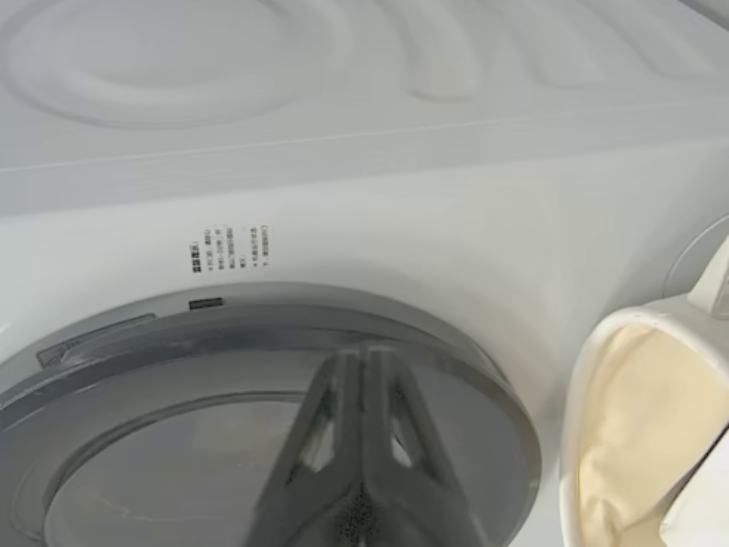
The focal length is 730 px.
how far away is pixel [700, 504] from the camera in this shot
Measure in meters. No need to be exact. ~0.59 m
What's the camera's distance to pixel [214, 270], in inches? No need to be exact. ~17 in
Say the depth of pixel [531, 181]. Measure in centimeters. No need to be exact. ~46 cm
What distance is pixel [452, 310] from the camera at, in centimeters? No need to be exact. ~51 cm
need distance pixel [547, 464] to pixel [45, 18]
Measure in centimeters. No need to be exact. ~57 cm
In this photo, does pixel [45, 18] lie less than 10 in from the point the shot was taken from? no
